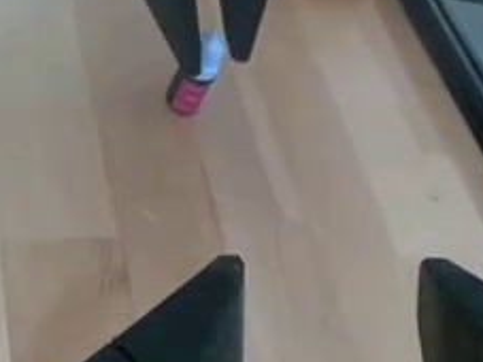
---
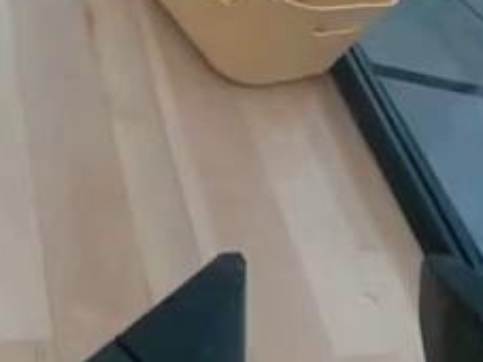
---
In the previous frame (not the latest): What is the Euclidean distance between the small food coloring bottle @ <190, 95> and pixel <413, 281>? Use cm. 14
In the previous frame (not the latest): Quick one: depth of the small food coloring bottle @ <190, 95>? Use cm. 33
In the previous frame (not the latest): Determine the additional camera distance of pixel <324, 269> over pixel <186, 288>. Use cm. 23
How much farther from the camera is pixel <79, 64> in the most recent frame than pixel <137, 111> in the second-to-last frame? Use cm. 8
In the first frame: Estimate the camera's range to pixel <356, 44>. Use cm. 44
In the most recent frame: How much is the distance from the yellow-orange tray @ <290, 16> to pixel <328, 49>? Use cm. 6
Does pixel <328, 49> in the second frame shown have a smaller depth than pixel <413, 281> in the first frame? no
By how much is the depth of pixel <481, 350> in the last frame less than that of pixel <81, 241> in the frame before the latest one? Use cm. 20
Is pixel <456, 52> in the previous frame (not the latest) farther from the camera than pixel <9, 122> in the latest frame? yes
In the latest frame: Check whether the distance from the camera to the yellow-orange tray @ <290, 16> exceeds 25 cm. yes
